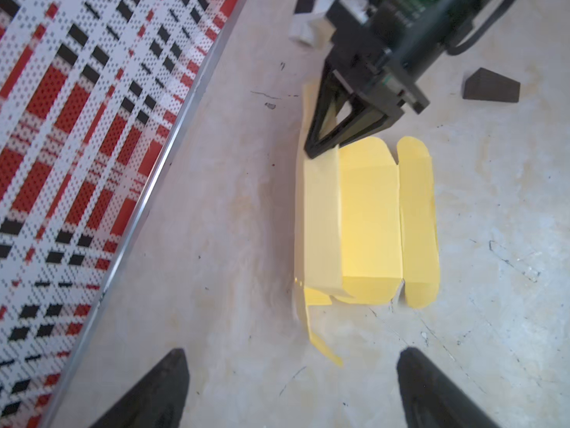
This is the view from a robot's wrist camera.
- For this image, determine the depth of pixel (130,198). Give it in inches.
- 19.9 in.
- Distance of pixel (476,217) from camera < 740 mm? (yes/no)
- Yes.
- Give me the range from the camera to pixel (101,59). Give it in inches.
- 15.9 in.
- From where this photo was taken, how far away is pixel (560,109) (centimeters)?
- 31.8 cm.
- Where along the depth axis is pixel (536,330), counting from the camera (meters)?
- 0.271 m.
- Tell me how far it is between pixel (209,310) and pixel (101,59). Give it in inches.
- 15.2 in.
